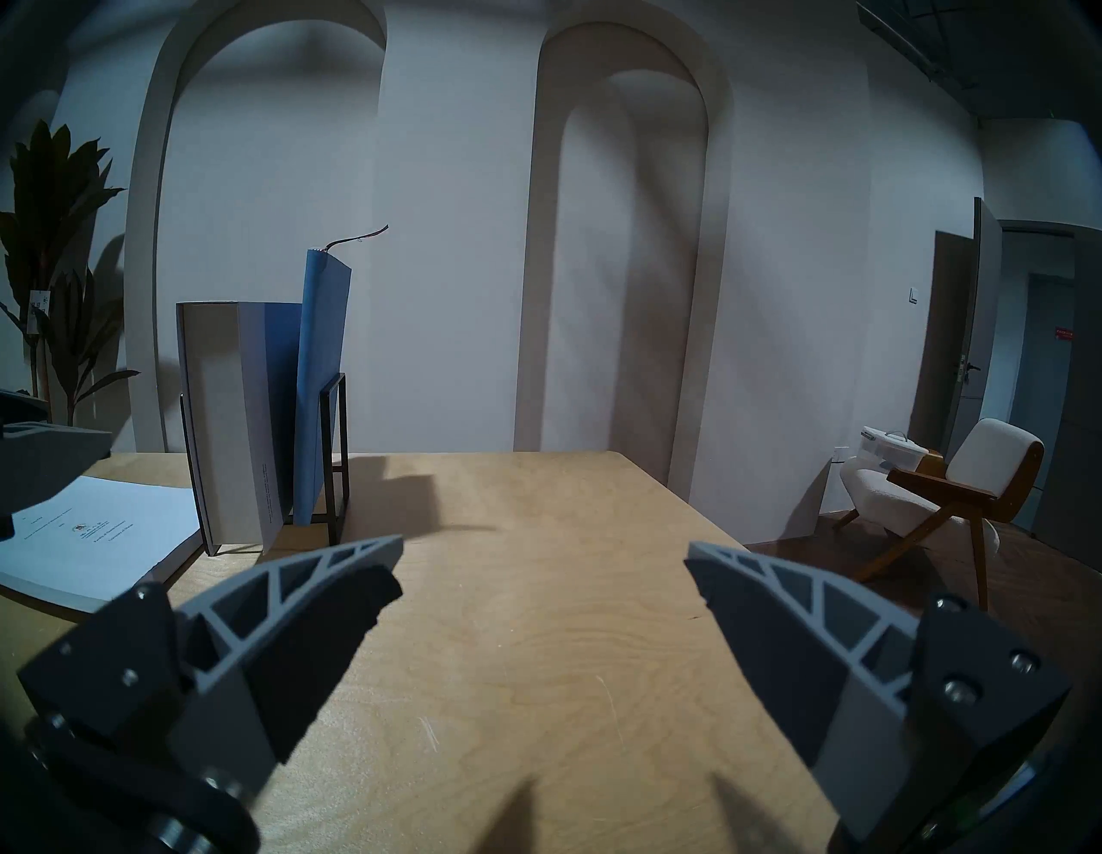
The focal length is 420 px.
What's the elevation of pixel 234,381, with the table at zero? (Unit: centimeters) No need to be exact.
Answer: 16 cm.
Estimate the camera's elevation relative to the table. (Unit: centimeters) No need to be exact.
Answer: 21 cm.
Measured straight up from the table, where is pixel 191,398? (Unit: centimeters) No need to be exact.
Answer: 15 cm.
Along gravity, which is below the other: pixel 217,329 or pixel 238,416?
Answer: Pixel 238,416.
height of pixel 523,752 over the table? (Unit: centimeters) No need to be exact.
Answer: 0 cm.
